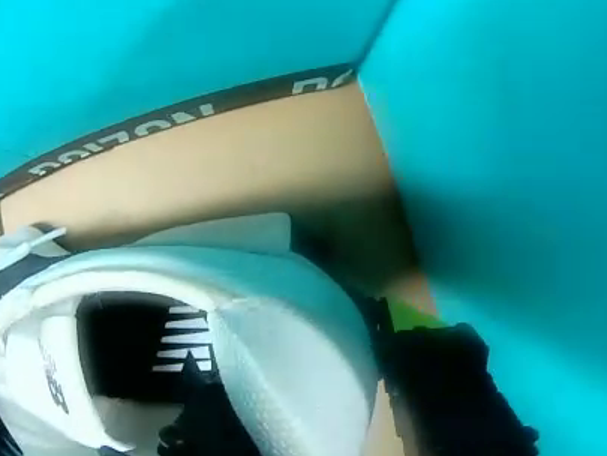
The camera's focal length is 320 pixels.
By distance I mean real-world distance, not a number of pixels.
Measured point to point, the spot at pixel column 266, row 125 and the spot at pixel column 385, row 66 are 6.5 cm apart.
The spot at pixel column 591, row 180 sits 4.8 cm from the camera.
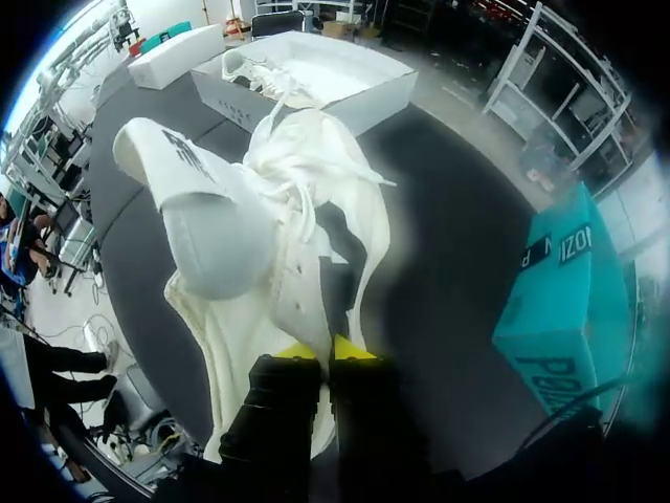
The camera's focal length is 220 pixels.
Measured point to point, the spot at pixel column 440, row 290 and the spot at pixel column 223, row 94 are 46.3 cm apart.
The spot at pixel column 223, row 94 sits 28.2 cm from the camera.
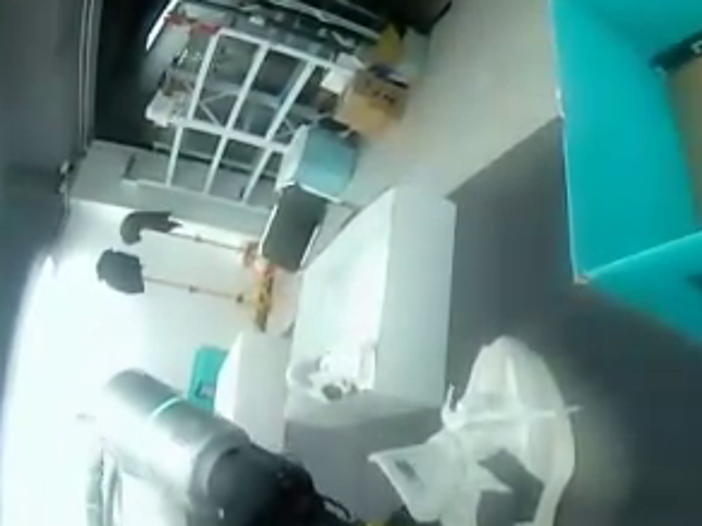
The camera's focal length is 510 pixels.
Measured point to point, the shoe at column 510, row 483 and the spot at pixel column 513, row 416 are 5.8 cm apart.
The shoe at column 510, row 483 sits 37.4 cm from the camera.
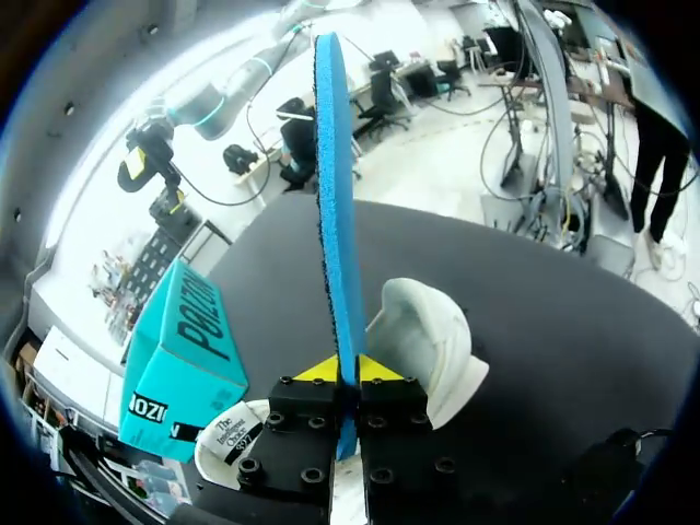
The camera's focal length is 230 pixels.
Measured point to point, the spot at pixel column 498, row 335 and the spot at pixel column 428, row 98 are 442.2 cm apart.
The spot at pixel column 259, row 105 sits 231.5 cm from the camera.
